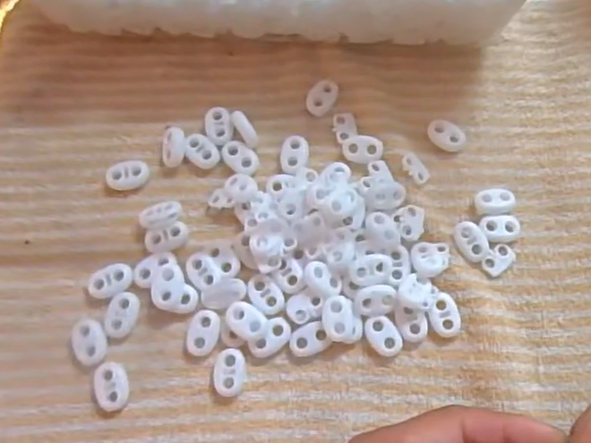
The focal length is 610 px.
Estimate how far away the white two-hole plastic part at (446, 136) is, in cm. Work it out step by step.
Edges: (427, 136), (466, 136)
True span ≈ 2.2 cm
Span in the image = 466 - 427 = 39 px
Depth = focal length * true span / span in the image = 610 * 2.2 / 39 = 34.4 cm
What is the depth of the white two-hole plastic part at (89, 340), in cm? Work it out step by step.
Edges: (89, 318), (89, 368)
True span ≈ 2.5 cm
Span in the image = 368 - 318 = 50 px
Depth = focal length * true span / span in the image = 610 * 2.5 / 50 = 30.5 cm
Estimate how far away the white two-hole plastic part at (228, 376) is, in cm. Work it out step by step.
Edges: (228, 348), (228, 398)
True span ≈ 2.5 cm
Span in the image = 398 - 348 = 50 px
Depth = focal length * true span / span in the image = 610 * 2.5 / 50 = 30.5 cm
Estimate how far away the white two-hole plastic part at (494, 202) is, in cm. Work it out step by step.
Edges: (473, 203), (515, 199)
True span ≈ 2.3 cm
Span in the image = sqrt((515 - 473)^2 + (203 - 199)^2) = 42 px
Depth = focal length * true span / span in the image = 610 * 2.3 / 42 = 33.4 cm
